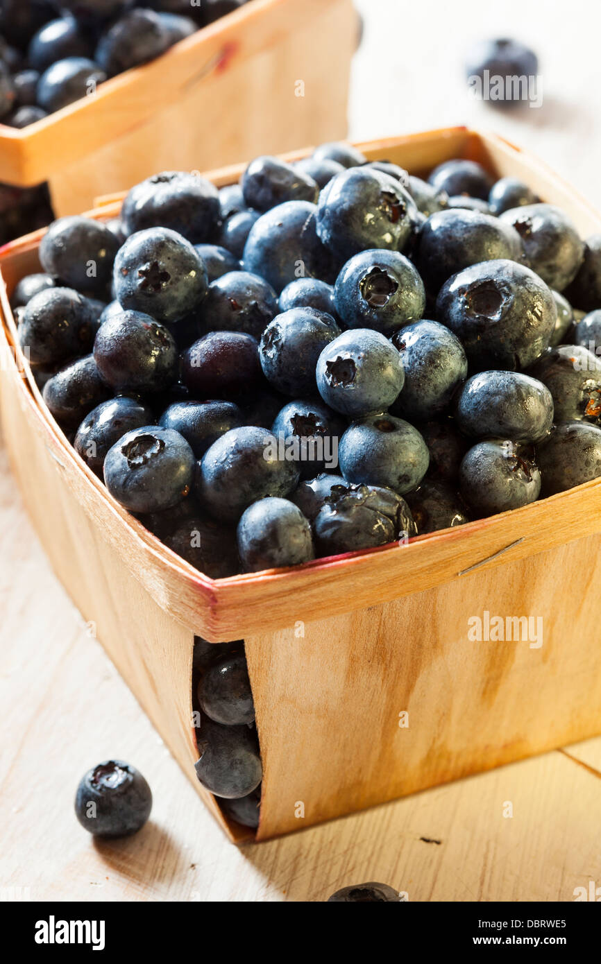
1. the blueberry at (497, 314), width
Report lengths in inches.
It's about 0.7 inches across.
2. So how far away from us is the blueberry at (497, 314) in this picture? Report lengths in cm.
Close to 21.8 centimeters.
